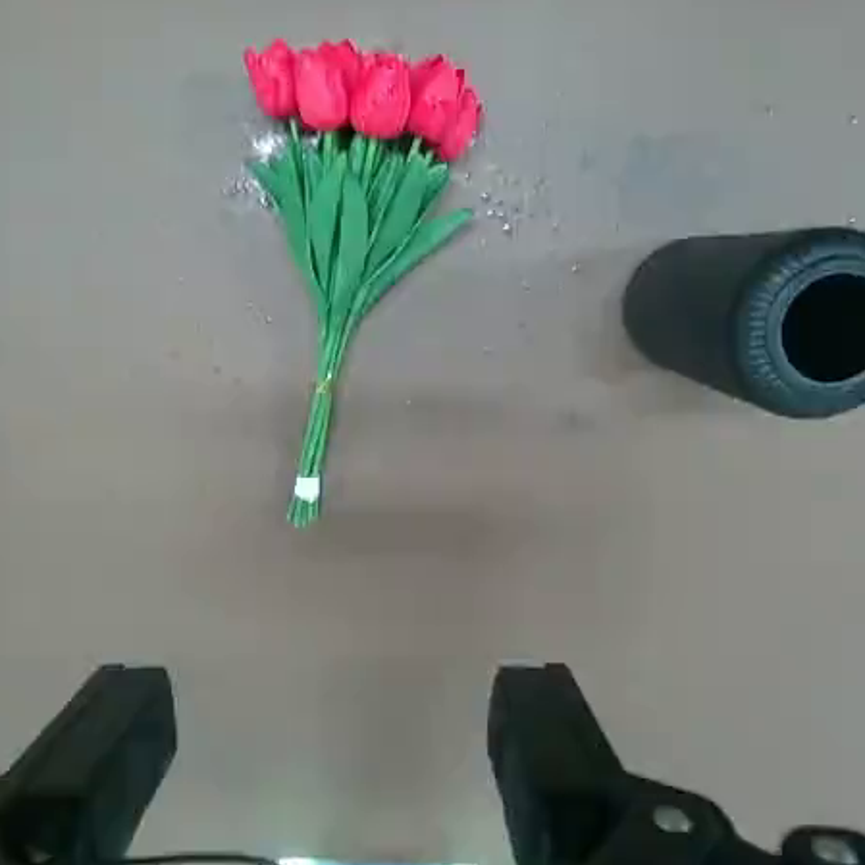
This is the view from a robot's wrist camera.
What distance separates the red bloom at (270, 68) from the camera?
48.2 cm
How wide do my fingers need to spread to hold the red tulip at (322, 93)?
3.3 cm
